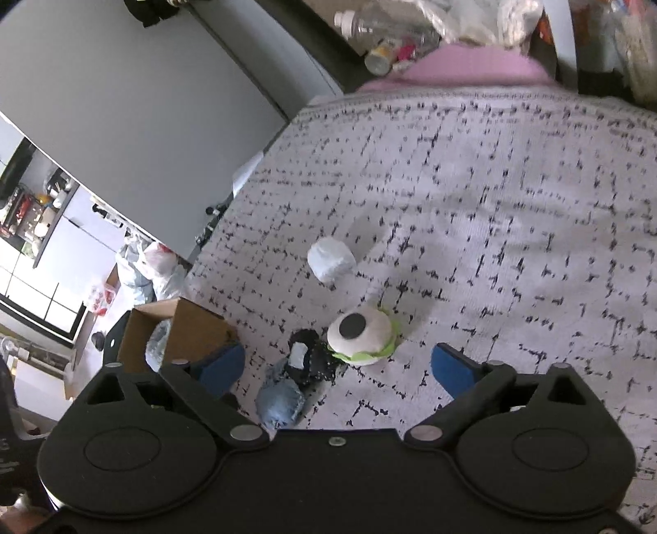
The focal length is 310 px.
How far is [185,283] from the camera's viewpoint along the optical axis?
1.603 feet

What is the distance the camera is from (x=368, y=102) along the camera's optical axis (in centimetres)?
44.3

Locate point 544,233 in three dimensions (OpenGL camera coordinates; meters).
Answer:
(0.178, 0.032, -0.220)

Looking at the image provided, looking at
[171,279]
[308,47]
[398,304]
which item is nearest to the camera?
[398,304]

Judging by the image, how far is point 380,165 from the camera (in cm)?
36.6

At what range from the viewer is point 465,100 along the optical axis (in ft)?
1.110

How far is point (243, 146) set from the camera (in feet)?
4.634

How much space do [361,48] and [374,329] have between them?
0.615 metres

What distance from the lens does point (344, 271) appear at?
0.320m

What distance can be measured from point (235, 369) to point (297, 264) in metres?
0.260

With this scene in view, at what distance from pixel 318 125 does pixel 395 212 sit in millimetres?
272

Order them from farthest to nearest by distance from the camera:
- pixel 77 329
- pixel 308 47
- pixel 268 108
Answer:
pixel 77 329 > pixel 268 108 > pixel 308 47

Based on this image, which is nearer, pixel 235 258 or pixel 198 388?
pixel 198 388

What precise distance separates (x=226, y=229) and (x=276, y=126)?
4.090 feet

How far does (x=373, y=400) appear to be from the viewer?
9.15 inches

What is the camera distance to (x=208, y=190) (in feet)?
4.441

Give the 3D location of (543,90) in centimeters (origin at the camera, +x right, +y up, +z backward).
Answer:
(26.3, 23.1, -27.4)

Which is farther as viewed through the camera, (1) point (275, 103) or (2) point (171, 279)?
(1) point (275, 103)

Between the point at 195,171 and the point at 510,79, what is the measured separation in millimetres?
1325

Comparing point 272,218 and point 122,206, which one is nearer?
point 272,218

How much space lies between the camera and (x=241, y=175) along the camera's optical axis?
132.7 centimetres

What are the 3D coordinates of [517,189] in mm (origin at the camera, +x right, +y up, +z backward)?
(172, 78, -251)

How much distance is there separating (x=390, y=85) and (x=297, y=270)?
38.0 cm
